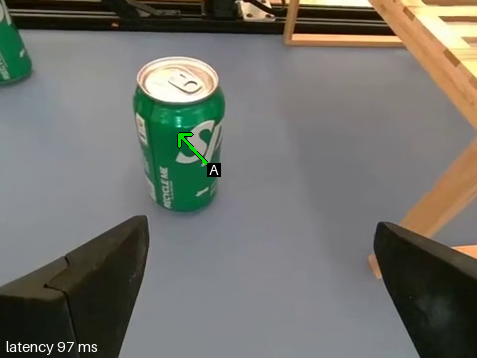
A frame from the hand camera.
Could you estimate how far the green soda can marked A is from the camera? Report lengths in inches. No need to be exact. 9
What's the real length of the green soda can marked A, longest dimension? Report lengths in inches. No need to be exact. 5
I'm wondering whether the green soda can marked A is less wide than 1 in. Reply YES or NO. NO
